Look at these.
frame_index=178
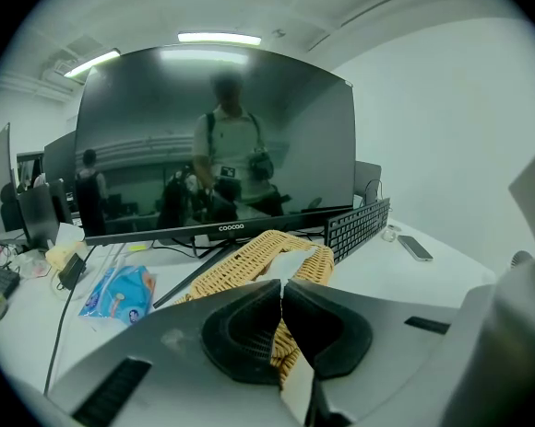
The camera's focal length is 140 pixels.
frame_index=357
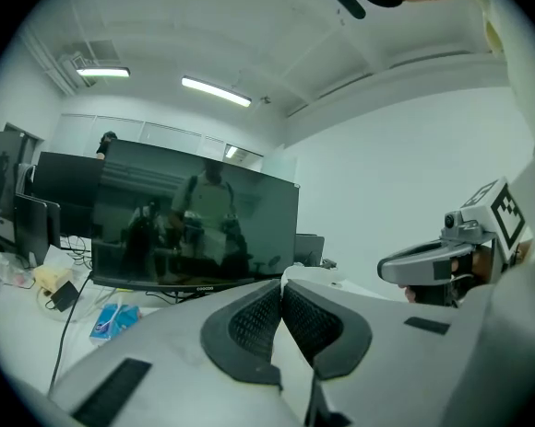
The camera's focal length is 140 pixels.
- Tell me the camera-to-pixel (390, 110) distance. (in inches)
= 41.1
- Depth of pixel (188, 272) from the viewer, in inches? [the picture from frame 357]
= 12.7
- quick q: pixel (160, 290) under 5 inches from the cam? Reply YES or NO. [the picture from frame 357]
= NO
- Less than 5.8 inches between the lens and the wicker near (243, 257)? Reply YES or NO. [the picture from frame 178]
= NO
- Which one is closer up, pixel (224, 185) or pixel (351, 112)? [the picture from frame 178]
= pixel (224, 185)
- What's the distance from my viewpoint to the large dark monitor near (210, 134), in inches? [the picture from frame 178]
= 7.7
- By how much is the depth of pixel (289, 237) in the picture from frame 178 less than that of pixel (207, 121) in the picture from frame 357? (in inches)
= 82.8
